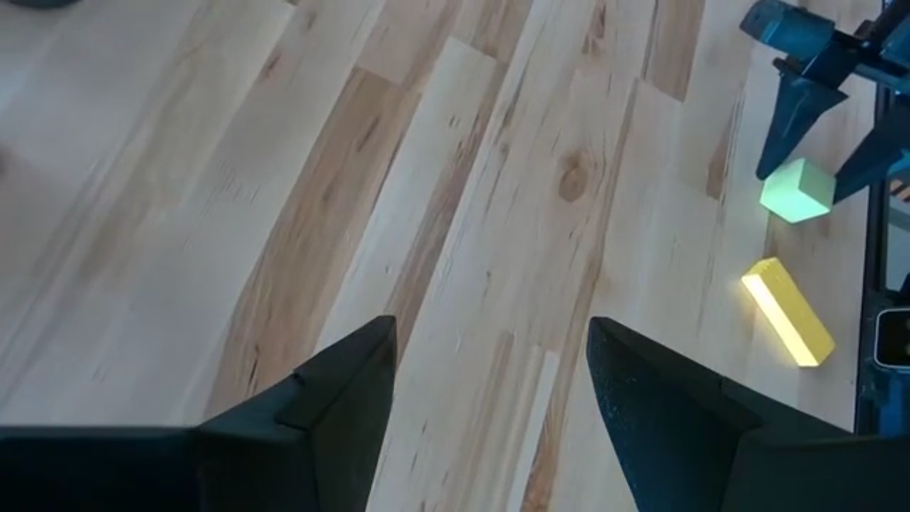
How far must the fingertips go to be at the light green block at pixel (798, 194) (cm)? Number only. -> 31.7
